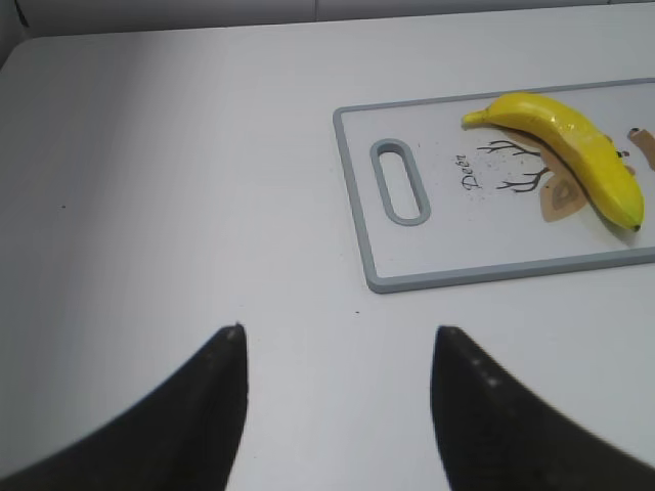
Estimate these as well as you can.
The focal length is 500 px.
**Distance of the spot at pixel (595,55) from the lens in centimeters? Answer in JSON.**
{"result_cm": 59.1}

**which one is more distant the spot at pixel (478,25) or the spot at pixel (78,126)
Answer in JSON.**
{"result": "spot at pixel (478,25)"}

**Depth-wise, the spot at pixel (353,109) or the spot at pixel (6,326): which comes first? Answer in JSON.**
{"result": "spot at pixel (6,326)"}

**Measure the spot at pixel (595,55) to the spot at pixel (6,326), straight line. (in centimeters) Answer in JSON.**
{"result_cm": 65.2}

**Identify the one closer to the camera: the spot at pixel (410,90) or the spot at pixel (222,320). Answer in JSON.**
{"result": "spot at pixel (222,320)"}

